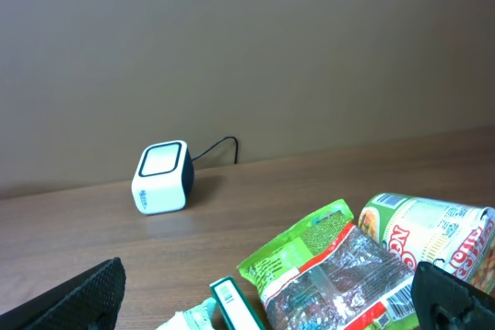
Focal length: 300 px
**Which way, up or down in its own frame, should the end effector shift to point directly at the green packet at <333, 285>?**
It's down in the gripper's frame.

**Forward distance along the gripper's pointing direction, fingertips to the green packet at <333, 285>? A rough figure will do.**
12 cm.

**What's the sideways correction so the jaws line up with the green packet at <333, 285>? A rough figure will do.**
Close to 6 cm right.

